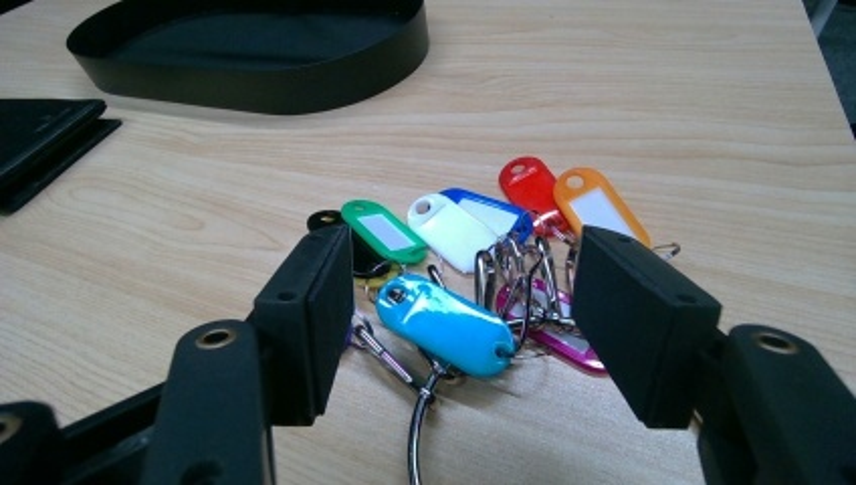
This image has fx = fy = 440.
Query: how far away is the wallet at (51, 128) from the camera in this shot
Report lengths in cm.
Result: 27.2 cm
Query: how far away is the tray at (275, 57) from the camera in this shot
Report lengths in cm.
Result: 33.0 cm
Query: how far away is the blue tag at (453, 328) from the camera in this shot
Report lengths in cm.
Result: 14.1 cm
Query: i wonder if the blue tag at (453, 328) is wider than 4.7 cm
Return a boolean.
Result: false
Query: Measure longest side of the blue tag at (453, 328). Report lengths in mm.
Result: 48 mm
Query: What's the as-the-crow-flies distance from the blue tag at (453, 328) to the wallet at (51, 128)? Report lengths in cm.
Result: 29.3 cm
